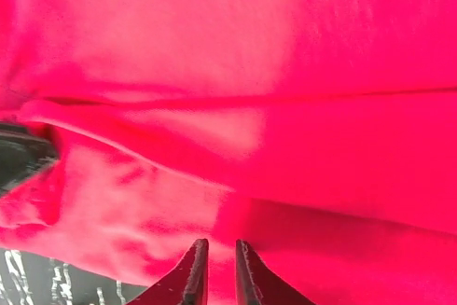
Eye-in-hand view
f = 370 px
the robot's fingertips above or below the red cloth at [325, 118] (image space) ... below
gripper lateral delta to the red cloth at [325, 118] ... right by 3.4cm
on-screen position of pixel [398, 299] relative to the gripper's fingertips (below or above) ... below
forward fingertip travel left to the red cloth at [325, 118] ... 1.4cm
